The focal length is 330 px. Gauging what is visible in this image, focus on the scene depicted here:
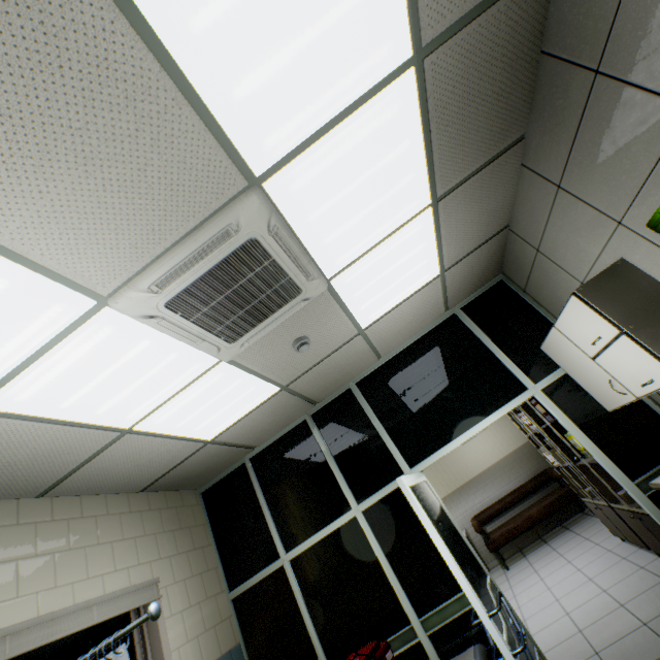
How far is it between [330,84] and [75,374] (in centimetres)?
214

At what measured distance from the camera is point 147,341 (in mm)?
2090

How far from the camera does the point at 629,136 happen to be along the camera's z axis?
1811mm

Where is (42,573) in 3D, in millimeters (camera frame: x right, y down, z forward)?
(-2159, 1833, 2480)

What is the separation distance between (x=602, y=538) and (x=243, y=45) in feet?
24.2

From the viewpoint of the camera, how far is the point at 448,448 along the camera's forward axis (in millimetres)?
3545

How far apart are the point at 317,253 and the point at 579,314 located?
6.58 feet

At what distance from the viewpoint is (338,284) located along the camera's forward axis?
2.62 metres

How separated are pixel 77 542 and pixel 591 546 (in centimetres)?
681

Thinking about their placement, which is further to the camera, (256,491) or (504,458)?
(504,458)

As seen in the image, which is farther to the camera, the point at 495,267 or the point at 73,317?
the point at 495,267

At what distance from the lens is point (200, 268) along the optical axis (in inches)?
70.8

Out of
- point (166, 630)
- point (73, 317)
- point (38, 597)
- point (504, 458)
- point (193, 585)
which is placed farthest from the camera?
point (504, 458)

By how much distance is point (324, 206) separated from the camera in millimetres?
1992

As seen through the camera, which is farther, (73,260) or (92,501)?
(92,501)

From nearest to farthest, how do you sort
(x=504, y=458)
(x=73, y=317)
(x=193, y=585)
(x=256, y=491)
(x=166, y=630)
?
(x=73, y=317) → (x=166, y=630) → (x=193, y=585) → (x=256, y=491) → (x=504, y=458)

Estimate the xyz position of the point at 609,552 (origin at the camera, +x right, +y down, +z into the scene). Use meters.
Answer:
(3.89, 3.09, 4.58)

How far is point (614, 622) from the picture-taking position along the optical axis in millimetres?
3229

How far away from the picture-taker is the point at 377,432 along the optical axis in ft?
12.8

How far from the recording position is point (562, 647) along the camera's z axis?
11.0 feet

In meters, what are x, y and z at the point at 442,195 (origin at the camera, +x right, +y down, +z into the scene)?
(0.85, -1.01, 2.47)

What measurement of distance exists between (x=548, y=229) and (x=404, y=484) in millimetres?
2482

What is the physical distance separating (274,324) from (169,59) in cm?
161
